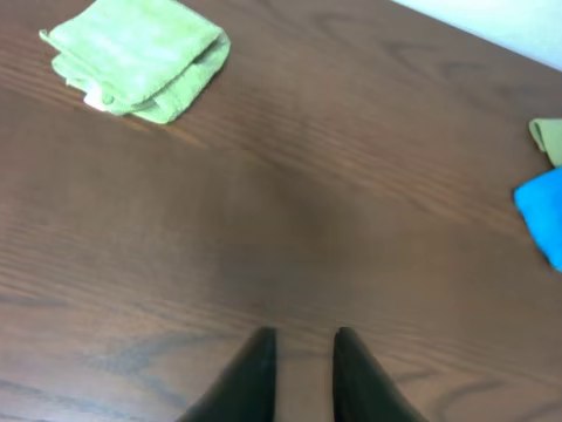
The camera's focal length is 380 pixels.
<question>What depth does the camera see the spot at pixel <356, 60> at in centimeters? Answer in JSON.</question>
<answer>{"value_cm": 51.5}</answer>
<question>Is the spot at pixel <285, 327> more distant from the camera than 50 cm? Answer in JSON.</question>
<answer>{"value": false}</answer>
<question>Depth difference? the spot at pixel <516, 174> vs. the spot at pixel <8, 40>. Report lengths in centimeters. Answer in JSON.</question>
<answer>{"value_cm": 11.9}</answer>
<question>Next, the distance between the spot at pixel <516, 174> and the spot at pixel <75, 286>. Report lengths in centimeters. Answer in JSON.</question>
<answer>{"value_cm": 55.6}</answer>
